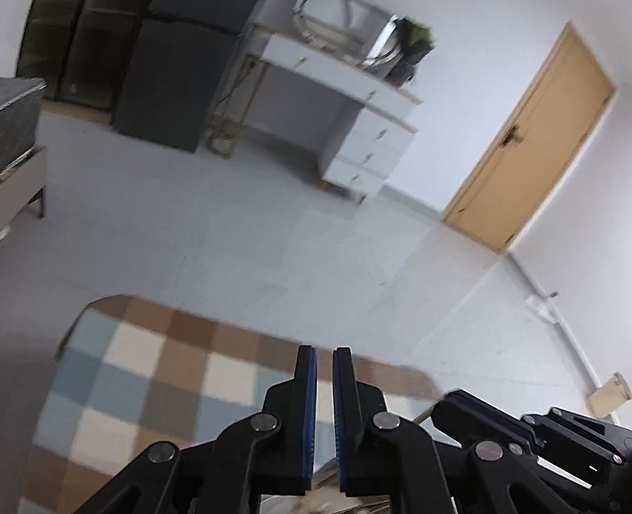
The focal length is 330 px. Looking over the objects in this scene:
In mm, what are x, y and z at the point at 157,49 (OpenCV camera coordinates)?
(-719, -956, 1157)

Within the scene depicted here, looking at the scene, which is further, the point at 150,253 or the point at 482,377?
the point at 482,377

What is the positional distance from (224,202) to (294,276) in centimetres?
46.0

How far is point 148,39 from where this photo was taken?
111.4 centimetres

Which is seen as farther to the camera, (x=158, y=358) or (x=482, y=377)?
(x=482, y=377)

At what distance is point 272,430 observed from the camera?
0.07 meters

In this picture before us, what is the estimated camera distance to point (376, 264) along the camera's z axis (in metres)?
1.53

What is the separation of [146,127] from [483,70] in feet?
6.99

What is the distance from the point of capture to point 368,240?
1.69 metres

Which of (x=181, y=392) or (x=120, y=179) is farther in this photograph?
(x=120, y=179)

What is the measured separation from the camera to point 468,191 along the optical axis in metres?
2.46

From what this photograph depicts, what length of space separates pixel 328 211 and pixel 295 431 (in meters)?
1.67

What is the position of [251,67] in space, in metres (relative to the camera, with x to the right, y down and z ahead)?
(-0.381, -1.121, 1.694)

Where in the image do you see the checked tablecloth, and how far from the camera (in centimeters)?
(136,394), 30.8 centimeters

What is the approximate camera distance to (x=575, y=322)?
2.02m

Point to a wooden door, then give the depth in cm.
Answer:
[532,148], 220.8 cm

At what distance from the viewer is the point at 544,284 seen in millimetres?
2418

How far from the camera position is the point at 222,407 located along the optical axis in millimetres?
351

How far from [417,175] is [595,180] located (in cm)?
171.7
